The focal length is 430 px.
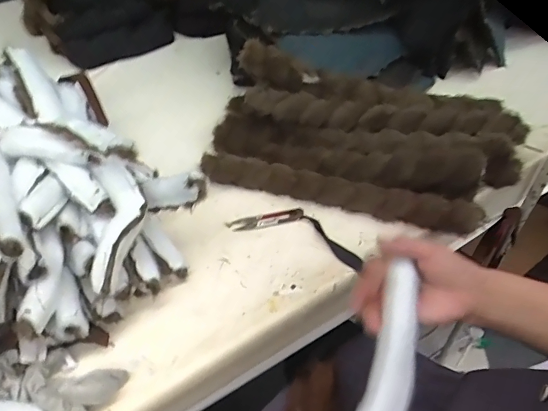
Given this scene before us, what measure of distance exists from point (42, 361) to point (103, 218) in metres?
0.164

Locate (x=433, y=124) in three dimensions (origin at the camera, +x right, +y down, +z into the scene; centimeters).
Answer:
(23.0, -11.6, 61.7)

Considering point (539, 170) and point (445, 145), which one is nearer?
point (445, 145)

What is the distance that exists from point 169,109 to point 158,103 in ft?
0.093

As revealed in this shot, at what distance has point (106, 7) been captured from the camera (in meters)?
0.932

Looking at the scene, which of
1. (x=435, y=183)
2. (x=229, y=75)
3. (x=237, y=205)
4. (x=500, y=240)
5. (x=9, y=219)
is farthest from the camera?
(x=229, y=75)

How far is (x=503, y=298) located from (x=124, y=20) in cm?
93.0

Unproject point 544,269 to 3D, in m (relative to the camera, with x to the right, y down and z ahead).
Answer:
(0.804, 0.192, 1.271)

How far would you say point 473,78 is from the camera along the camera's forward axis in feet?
2.622

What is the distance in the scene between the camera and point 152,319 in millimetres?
504

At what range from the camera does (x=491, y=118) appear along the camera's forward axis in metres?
0.608

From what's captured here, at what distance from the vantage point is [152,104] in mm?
964

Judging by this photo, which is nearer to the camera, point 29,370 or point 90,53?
point 29,370

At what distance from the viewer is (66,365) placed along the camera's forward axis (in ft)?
1.526

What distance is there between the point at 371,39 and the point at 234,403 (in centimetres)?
63.2

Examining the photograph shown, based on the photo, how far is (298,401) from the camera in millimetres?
641

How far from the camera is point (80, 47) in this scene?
942 millimetres

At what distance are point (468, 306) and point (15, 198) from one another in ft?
1.583

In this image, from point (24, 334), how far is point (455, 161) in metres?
0.530

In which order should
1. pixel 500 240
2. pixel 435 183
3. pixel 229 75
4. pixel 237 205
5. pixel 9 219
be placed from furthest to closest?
pixel 229 75 > pixel 500 240 > pixel 237 205 > pixel 435 183 > pixel 9 219

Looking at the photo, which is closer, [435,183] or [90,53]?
[435,183]

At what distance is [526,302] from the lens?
41.5cm

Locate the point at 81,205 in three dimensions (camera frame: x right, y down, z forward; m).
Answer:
(-0.226, 0.000, 0.501)
